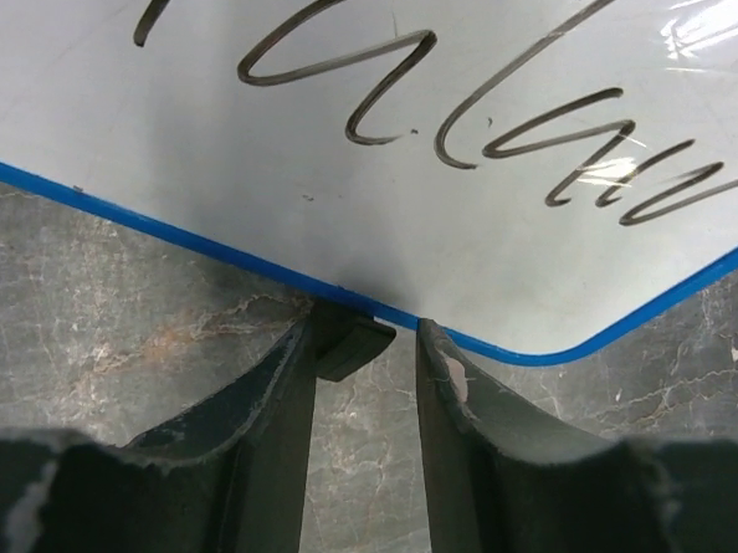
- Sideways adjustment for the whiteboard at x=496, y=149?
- Right by 1.1 in
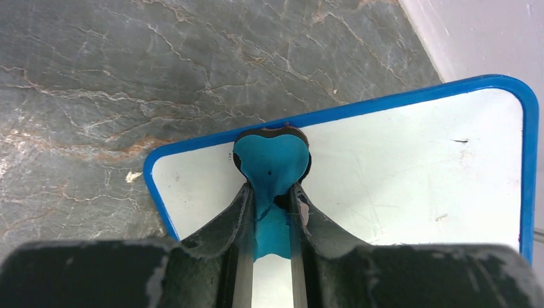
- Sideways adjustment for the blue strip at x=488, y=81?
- Right by 3.8 in
